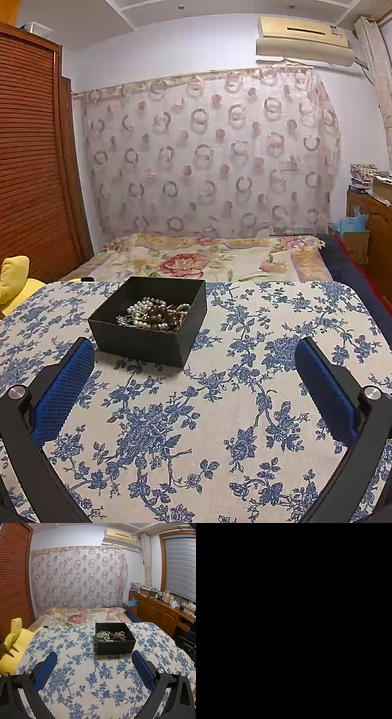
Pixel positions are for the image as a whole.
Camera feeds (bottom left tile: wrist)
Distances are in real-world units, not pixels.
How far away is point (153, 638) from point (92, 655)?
0.982 feet

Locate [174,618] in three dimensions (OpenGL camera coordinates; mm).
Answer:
(1149, 48, -1044)

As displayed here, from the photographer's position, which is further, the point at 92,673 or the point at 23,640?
the point at 23,640

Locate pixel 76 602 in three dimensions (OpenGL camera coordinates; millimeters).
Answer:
(-510, 431, -2136)

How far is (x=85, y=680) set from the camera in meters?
0.207

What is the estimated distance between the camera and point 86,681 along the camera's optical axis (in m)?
0.205

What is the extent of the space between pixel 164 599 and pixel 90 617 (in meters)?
1.439

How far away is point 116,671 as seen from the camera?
23.7 centimetres

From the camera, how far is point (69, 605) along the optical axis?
83.67 inches

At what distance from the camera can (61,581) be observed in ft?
6.025

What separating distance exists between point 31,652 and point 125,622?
1.082 m

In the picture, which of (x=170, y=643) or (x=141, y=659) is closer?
(x=141, y=659)

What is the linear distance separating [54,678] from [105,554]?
2.346 meters

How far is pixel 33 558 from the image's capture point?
4.575 feet

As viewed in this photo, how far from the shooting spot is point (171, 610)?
1.099m

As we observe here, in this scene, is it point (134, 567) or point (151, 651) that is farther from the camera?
point (134, 567)

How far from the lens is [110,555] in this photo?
179.1cm
